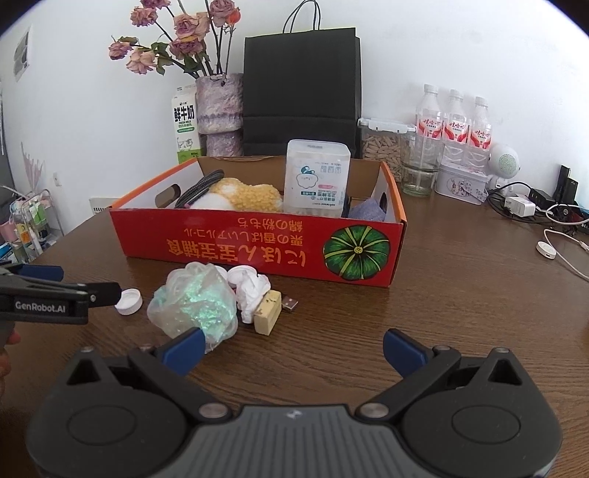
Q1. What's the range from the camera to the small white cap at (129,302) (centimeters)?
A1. 22.8 centimeters

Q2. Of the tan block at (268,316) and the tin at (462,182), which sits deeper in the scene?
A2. the tin

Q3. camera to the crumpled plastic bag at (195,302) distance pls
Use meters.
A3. 0.172 meters

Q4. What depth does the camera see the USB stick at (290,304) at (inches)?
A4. 9.3 inches

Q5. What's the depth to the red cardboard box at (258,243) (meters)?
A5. 0.254 meters

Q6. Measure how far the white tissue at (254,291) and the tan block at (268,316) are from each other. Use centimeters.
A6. 2.2 centimeters

